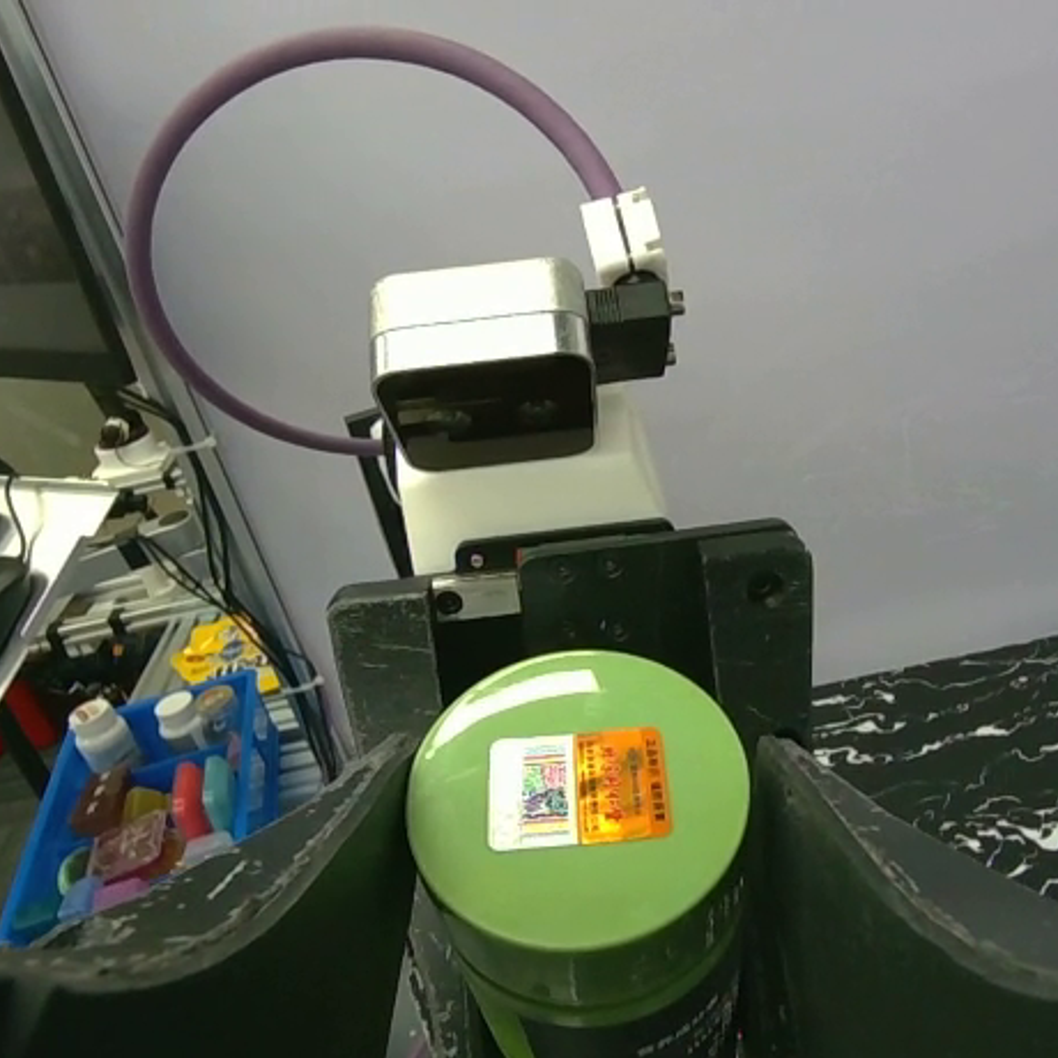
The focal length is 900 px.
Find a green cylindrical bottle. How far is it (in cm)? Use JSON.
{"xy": [578, 794], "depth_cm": 12.1}
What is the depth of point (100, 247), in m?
0.614
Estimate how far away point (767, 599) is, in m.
0.181
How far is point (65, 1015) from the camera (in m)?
0.054
